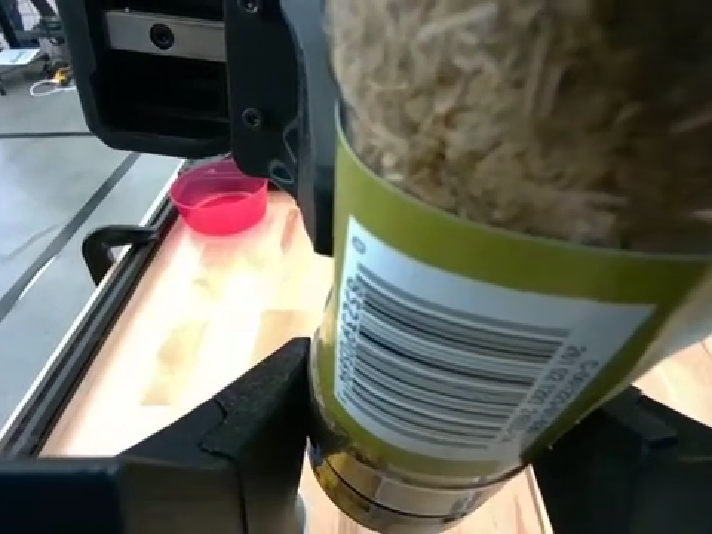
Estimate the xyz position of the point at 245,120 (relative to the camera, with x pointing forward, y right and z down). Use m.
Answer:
(0.115, -0.026, -0.035)

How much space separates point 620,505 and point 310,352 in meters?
0.06

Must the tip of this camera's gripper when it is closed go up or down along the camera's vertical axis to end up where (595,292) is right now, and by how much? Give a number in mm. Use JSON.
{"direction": "up", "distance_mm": 18}

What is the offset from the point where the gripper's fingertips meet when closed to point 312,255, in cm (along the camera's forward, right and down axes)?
(42.4, -6.0, -3.2)

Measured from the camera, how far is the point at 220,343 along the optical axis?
43.7 centimetres

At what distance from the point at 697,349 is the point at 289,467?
1.459ft

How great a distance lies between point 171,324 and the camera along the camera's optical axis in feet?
1.50

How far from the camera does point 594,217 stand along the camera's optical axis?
0.04 m

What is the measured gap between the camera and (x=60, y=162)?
258.7 cm

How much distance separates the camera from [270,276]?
508mm

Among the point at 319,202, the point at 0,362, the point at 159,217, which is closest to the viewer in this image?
the point at 319,202

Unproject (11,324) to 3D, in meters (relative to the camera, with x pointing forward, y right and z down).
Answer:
(1.659, -1.189, 0.197)

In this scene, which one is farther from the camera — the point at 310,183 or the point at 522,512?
the point at 522,512

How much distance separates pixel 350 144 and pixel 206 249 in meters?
0.53

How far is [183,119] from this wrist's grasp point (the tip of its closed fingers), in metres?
0.10

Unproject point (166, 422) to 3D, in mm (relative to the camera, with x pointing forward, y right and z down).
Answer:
(375, -148, 121)

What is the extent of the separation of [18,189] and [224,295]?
2480 millimetres

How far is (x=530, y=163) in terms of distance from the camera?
41 millimetres

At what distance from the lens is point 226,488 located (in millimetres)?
56

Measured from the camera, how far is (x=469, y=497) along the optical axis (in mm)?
82

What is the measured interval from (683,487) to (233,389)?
0.203 ft

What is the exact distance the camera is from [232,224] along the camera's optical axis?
56.5cm

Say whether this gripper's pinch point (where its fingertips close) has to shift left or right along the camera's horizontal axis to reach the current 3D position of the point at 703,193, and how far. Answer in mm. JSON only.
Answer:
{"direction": "right", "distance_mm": 17}

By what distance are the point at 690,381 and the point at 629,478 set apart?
400 mm

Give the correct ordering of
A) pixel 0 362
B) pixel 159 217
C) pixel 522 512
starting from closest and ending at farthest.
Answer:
pixel 522 512, pixel 159 217, pixel 0 362

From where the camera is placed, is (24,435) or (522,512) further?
(24,435)

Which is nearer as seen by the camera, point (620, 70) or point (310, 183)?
point (620, 70)
